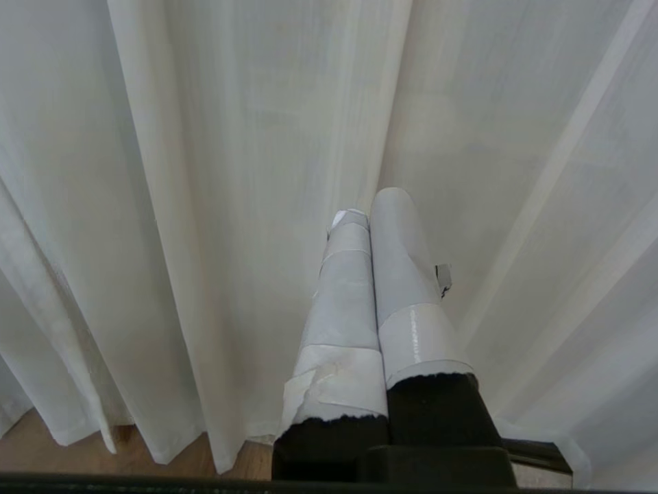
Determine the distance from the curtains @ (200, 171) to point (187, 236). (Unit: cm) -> The distance is about 8.8 centimetres.
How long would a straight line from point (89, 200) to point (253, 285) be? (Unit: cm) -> Around 24.4 centimetres, point to point.
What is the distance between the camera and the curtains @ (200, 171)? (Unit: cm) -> The camera is 52.8 centimetres from the curtains @ (200, 171).
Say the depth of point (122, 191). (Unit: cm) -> 53.2 centimetres, roughly.
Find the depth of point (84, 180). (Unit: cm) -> Around 50.4 centimetres.
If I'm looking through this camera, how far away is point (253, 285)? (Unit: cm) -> I'd estimate 65.3 centimetres.
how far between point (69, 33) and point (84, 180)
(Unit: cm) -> Approximately 15.7 centimetres.
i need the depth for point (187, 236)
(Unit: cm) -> Depth: 56.3 centimetres.
